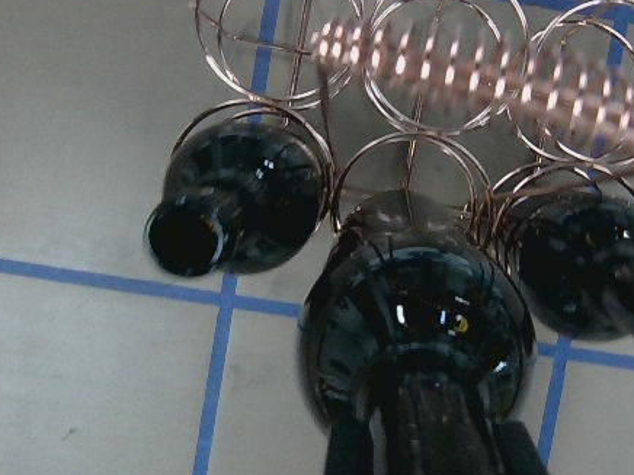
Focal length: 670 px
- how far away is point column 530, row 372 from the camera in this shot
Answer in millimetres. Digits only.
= 194
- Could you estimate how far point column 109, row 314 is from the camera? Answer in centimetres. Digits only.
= 48.2
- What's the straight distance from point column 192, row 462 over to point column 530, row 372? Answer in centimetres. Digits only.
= 35.2
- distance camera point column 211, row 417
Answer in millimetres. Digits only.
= 485
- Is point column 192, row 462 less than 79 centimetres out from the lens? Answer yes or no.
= yes
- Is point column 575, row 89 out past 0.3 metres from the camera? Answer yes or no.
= no
